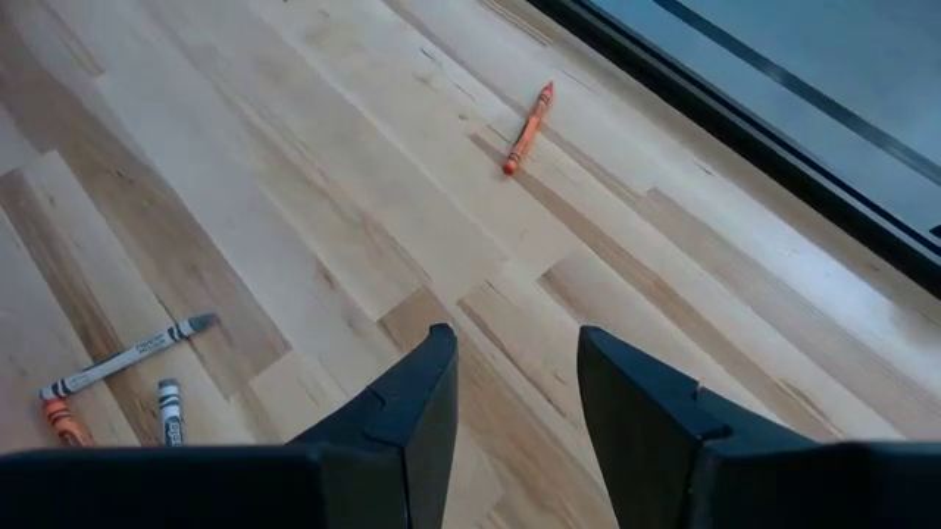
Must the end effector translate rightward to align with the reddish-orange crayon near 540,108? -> Yes
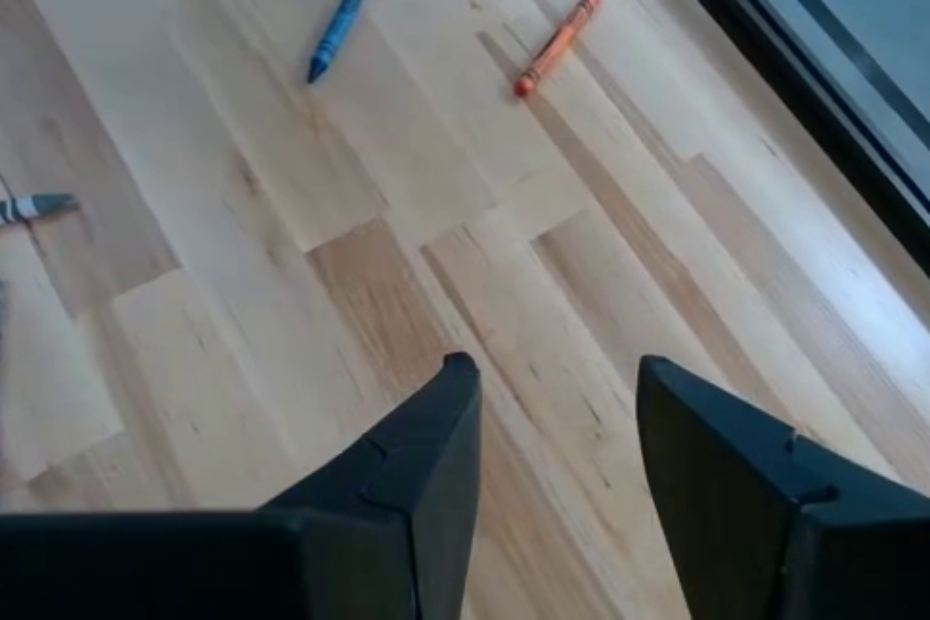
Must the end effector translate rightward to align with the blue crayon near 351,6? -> No
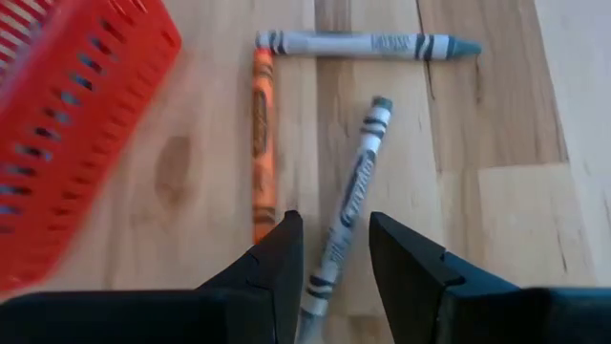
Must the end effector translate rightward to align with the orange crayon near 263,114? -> No
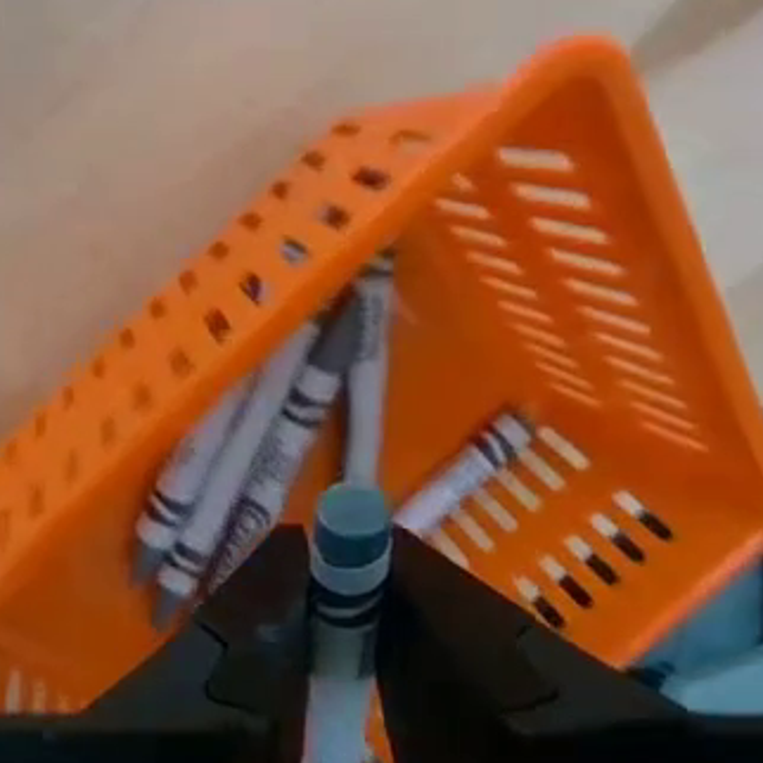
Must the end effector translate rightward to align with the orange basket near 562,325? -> Yes
